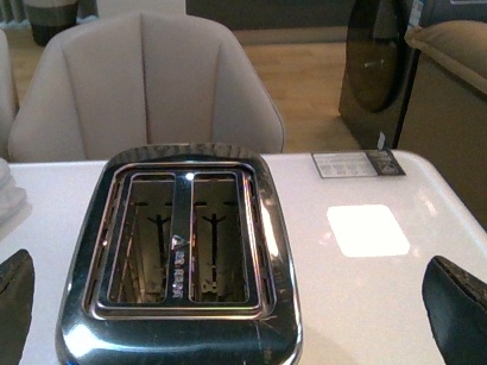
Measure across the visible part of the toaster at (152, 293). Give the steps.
True span: about 15.0 cm
Endpoints: (64, 293), (296, 293)
Span in the image = 296 - 64 = 232 px
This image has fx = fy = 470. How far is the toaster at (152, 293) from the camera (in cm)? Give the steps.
Depth = focal length * true span / span in the image = 470 * 15.0 / 232 = 30.4 cm
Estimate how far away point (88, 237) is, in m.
0.356
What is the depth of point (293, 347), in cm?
27.2
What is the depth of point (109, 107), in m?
0.932
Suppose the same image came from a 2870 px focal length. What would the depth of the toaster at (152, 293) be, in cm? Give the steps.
Depth = focal length * true span / span in the image = 2870 * 15.0 / 232 = 185.6 cm
